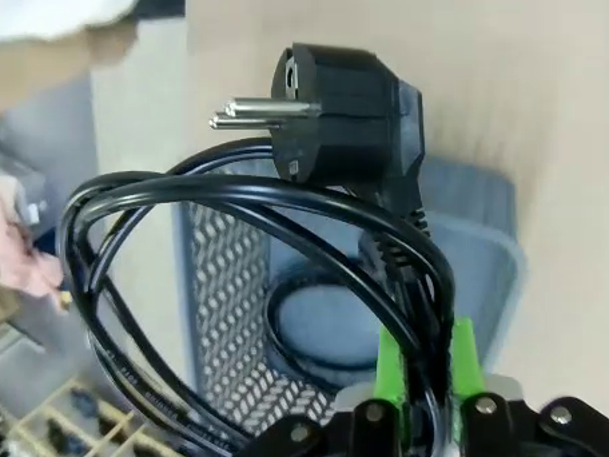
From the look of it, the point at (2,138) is 86.6 in from the camera.
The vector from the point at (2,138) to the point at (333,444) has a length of 106.5 in.
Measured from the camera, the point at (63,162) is 79.3 in away.
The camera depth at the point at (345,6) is 13.1 in.
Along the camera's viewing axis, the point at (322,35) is 13.8 in out.
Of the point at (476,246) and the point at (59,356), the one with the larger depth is the point at (59,356).
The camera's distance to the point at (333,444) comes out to 3.8 in.
